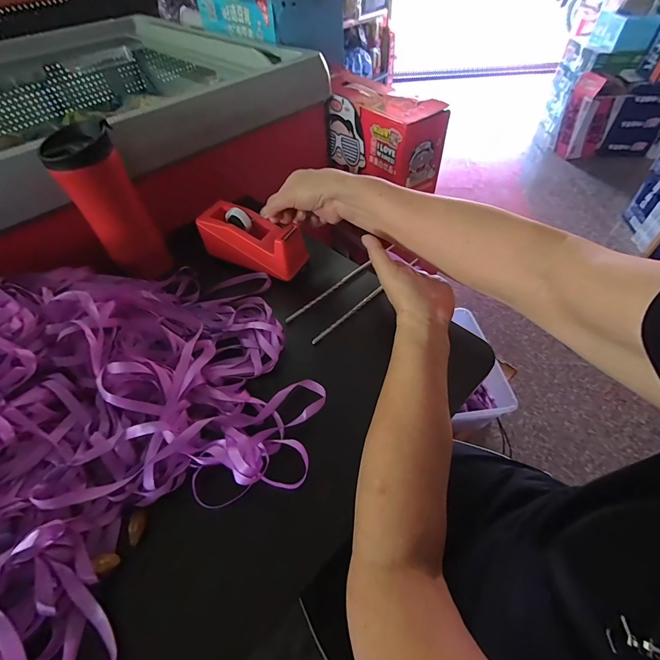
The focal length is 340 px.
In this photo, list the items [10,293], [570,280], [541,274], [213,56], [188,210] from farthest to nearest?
1. [213,56]
2. [188,210]
3. [10,293]
4. [541,274]
5. [570,280]

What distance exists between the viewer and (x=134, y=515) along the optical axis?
0.976ft

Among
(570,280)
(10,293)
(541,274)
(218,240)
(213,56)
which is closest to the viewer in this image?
(570,280)

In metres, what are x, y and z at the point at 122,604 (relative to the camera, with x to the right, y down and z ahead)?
(-0.486, 0.642, 0.804)

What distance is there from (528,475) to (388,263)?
1.316 feet

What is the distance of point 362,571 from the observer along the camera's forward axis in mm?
226

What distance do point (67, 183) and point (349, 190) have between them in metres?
0.321

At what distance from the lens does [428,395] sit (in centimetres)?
30.7

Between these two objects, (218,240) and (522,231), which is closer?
(522,231)

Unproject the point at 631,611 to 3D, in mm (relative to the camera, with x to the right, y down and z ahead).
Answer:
(177, 165, 201)

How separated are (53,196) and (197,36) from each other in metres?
0.616

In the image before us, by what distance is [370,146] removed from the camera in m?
0.622

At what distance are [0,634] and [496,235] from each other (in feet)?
1.613

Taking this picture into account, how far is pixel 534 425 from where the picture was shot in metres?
1.139

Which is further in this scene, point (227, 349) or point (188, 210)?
point (188, 210)

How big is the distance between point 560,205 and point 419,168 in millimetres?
1927

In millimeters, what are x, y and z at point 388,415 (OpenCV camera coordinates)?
(50, 73, 293)

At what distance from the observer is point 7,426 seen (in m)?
0.281

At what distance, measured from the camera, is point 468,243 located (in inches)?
13.44

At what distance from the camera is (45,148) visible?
39.3 cm

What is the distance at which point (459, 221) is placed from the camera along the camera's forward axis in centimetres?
34.2

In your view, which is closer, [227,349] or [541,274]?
[541,274]

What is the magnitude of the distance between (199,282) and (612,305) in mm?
462
